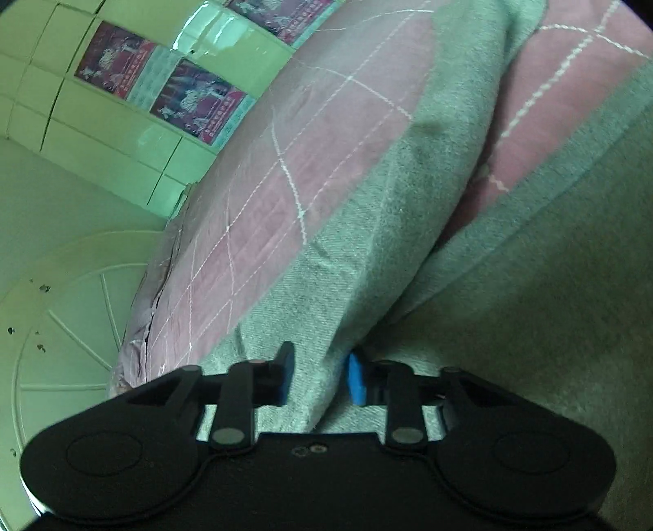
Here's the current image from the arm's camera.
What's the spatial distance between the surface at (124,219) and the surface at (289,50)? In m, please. 1.391 m.
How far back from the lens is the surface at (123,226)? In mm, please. 1532 mm.
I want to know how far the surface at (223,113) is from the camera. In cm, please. 152.9 cm.
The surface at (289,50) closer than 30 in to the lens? No.
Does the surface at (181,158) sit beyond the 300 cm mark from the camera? No.
